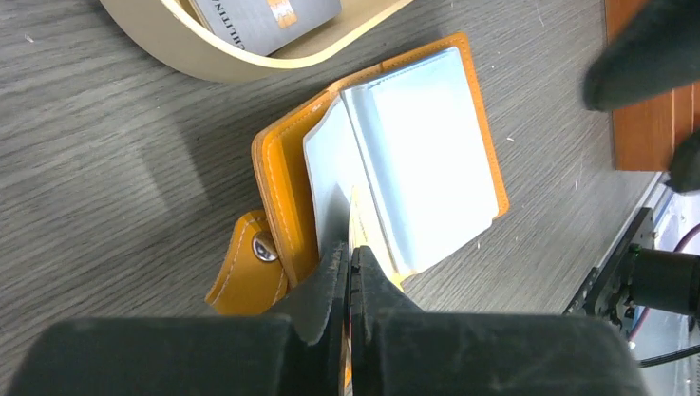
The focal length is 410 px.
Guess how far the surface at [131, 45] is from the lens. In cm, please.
12.4 cm
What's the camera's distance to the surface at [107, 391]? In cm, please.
3.1 cm
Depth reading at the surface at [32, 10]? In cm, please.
10.8 cm
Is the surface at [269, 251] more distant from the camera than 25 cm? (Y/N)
N
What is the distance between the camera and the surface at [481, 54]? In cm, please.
24.5 cm
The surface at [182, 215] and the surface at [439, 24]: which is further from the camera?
the surface at [439, 24]
